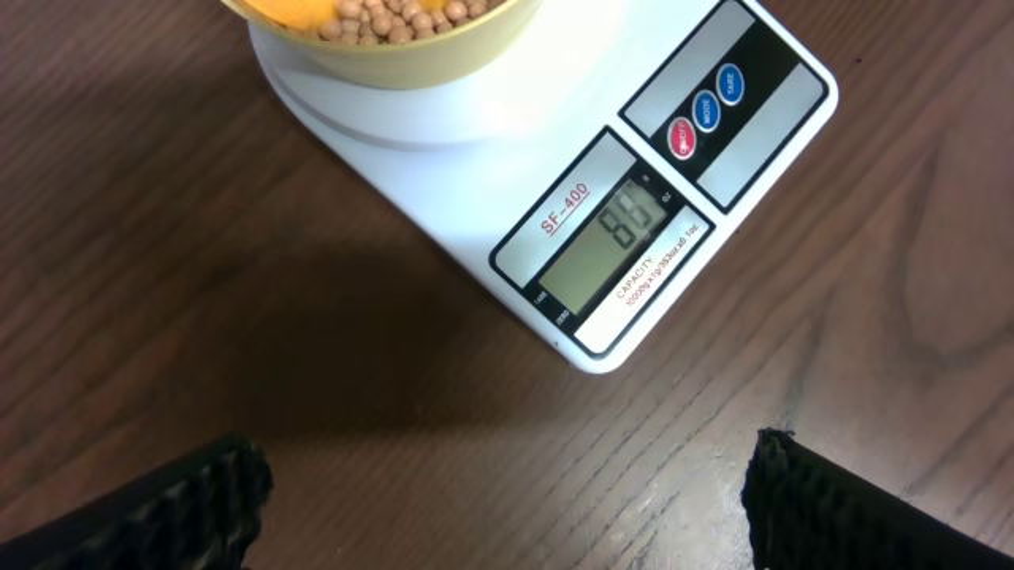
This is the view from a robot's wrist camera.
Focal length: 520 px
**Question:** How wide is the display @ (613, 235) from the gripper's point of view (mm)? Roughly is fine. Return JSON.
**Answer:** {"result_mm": 18}

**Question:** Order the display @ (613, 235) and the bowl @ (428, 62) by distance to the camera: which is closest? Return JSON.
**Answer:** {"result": "bowl"}

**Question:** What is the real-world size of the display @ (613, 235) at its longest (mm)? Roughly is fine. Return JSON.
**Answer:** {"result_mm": 52}

